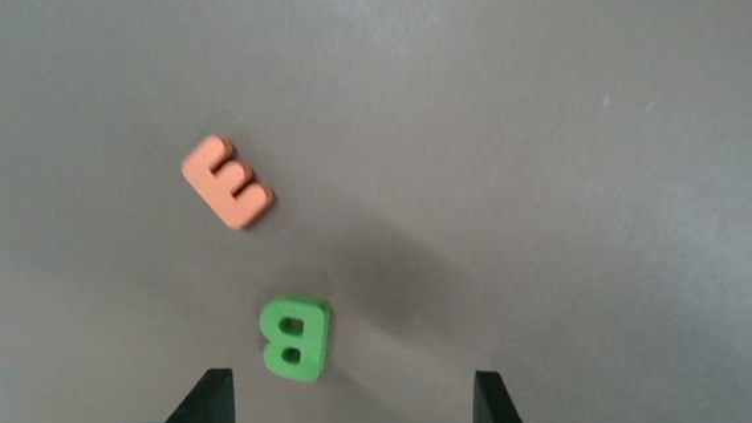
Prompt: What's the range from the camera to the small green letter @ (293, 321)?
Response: 20.0cm

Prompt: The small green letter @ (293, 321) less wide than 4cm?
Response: yep

